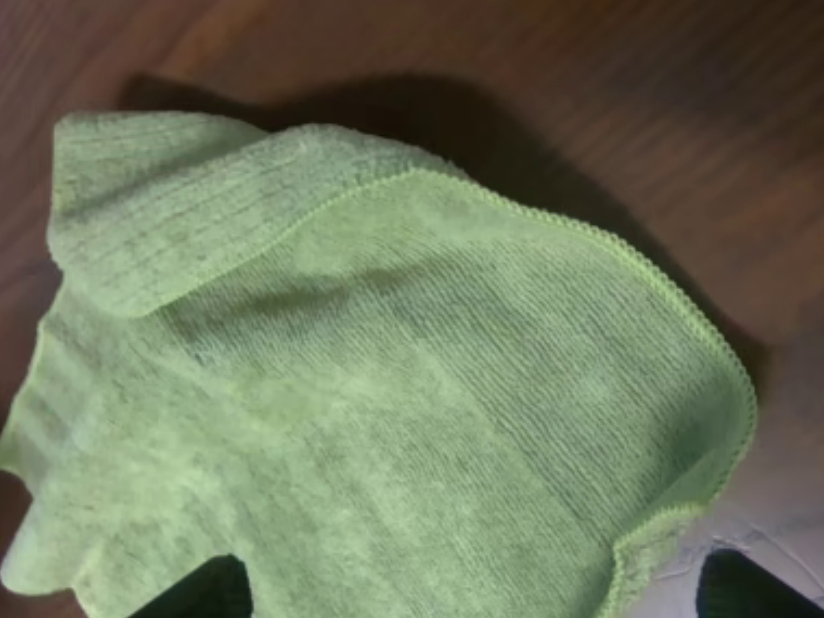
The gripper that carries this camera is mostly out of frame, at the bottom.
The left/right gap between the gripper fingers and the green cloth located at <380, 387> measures 0.029 meters left.
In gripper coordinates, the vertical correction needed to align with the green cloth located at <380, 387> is 0.038 meters down.
